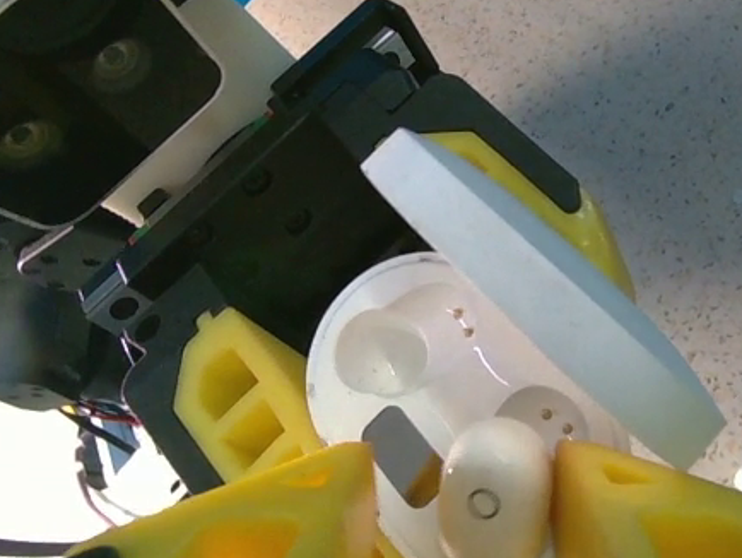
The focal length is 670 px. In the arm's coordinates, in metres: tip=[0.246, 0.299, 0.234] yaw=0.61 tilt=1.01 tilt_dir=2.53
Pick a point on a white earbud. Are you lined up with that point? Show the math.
White earbud: at (491, 497)
Spot straight below the gripper: (465, 476)
Offset right in the image ≈ 0.005 m
Offset up in the image ≈ -0.003 m
Image right, in the arm's axes = (cos(yaw), sin(yaw)) = (cos(0.61), sin(0.61)) = (0.820, 0.573)
Image up, in the arm's axes = (-sin(yaw), cos(yaw)) = (-0.573, 0.820)
Move = offset right × image right + offset up × image up = 0.005 × (0.820, 0.573) + (-0.003) × (-0.573, 0.820) = (0.006, 0.000) m
New position = tip + move = (0.246, 0.299) + (0.006, 0.000) = (0.252, 0.299) m
Distance to move = √(0.006² + 0.000²) = 0.006 m
Lined up (within 0.02 m)? 0.006 < 0.02, so yes
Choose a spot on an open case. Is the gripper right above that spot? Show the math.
Open case: at (404, 358)
Spot straight below the gripper: (465, 476)
Offset right in the image ≈ -0.013 m
Offset up in the image ≈ 0.020 m
Image right, in the arm's axes = (cos(yaw), sin(yaw)) = (cos(0.61), sin(0.61)) = (0.820, 0.573)
Image up, in the arm's axes = (-sin(yaw), cos(yaw)) = (-0.573, 0.820)
Move = offset right × image right + offset up × image up = -0.013 × (0.820, 0.573) + 0.020 × (-0.573, 0.820) = (-0.022, 0.009) m
New position = tip + move = (0.246, 0.299) + (-0.022, 0.009) = (0.224, 0.308) m
Distance to move = √((-0.022)² + 0.009²) = 0.024 m
Lined up (within 0.02 m)? 0.024 ≥ 0.02, so no
